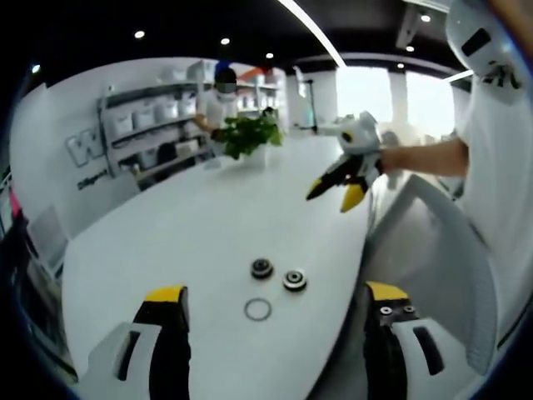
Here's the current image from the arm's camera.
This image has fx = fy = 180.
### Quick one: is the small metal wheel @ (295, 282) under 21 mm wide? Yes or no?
no

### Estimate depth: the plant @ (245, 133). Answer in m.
Estimated at 0.832 m.

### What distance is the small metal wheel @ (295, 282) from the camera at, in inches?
The depth is 11.0 in.

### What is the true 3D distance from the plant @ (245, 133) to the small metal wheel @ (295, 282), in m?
About 0.757 m apart.

